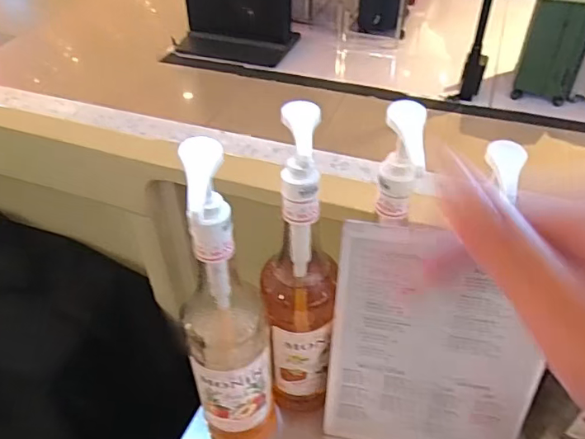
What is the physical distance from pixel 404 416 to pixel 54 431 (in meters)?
0.646

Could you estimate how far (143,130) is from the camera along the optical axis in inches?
41.62

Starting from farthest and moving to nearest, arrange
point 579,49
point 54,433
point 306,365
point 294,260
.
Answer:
point 579,49, point 54,433, point 306,365, point 294,260

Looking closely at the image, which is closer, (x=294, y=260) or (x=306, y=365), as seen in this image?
(x=294, y=260)

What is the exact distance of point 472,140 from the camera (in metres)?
2.680

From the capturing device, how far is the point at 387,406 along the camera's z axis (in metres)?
0.565

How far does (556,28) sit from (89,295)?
2.462 metres

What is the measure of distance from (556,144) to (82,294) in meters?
2.278

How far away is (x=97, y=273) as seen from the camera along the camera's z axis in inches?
36.14

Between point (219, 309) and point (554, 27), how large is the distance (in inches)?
101.27

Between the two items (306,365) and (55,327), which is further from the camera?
(55,327)

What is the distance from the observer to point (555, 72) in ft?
8.456

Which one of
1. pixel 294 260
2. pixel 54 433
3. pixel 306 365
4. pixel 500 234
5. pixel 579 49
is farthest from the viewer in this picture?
pixel 579 49

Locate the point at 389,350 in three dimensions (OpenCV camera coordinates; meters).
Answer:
(0.099, 0.134, 0.526)

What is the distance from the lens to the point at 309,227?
18.53 inches

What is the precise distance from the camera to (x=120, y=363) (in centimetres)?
92.3

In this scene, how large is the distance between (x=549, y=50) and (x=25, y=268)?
2530 mm

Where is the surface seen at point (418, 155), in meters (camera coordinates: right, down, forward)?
(0.093, -0.047, 0.379)

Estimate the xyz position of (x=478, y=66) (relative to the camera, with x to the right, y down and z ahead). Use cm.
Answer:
(95.8, -78.7, 263.0)

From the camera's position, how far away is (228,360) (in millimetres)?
505

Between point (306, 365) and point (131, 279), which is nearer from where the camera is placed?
point (306, 365)

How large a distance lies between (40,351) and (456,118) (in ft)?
7.653

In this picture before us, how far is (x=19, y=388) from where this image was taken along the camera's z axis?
89.5 centimetres
